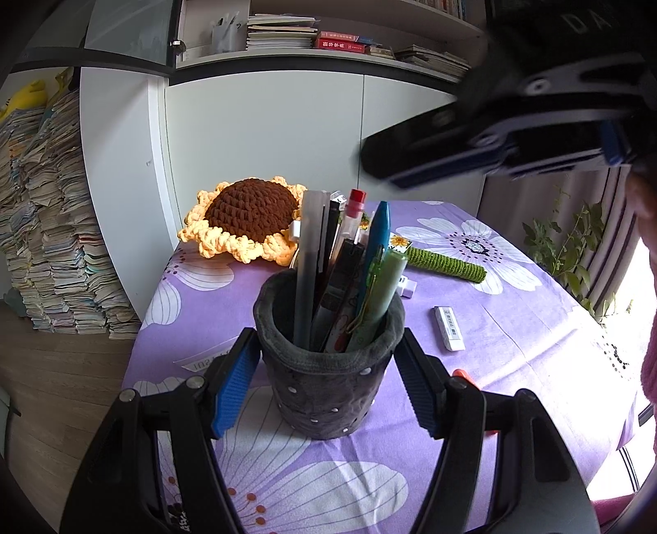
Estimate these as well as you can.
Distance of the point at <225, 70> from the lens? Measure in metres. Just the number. 0.446
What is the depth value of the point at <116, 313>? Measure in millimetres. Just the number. 705
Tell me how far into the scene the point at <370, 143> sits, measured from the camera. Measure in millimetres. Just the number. 77
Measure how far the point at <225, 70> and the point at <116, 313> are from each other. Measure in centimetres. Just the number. 91.9
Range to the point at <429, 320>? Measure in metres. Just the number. 0.241
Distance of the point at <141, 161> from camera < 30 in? yes
